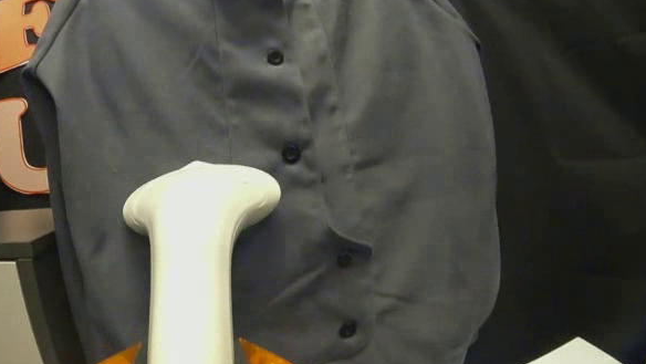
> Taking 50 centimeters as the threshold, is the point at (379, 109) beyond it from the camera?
Nope.
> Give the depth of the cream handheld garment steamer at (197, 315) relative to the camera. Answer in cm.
Along the camera's viewing axis, the cream handheld garment steamer at (197, 315) is 11.2 centimeters out.
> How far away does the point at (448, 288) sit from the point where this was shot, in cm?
The distance from the camera to the point at (448, 288) is 32.7 centimeters.
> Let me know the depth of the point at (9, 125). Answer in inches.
The point at (9, 125) has a depth from the camera of 27.8 inches.
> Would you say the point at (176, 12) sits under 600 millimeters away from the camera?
Yep.
